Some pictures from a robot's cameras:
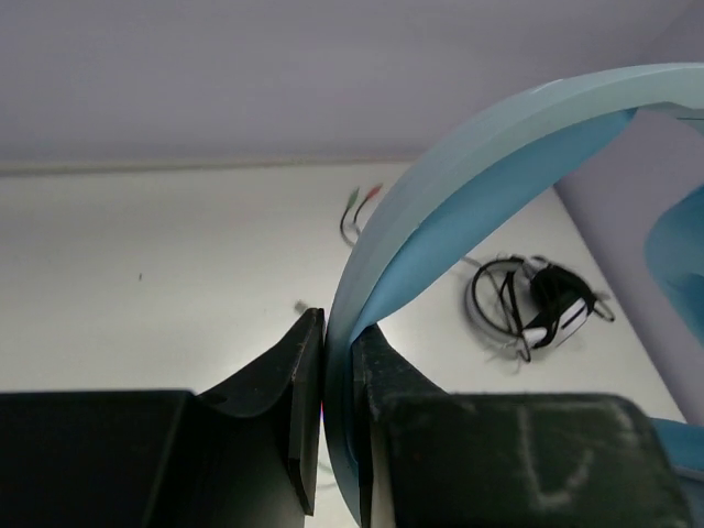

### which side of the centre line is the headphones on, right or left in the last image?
Right

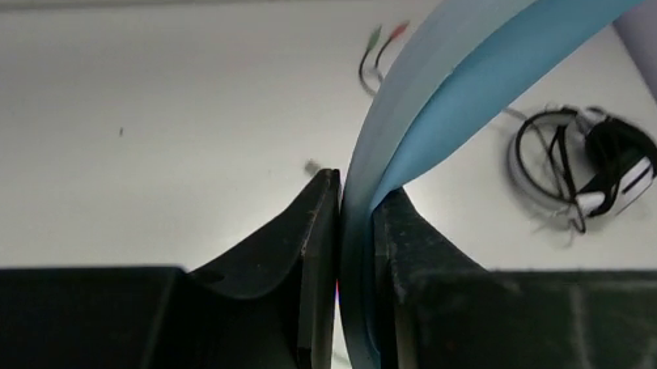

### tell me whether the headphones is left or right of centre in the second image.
Right

